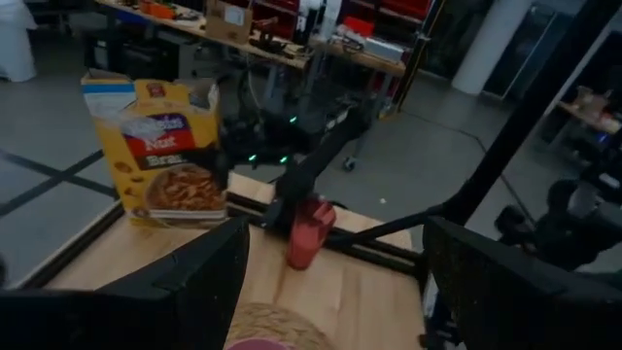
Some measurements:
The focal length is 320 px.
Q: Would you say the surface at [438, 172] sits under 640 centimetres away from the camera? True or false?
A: true
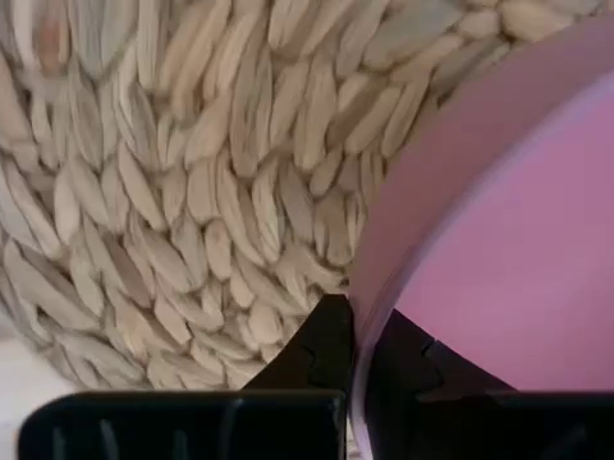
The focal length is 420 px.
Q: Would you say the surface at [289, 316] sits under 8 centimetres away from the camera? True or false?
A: false
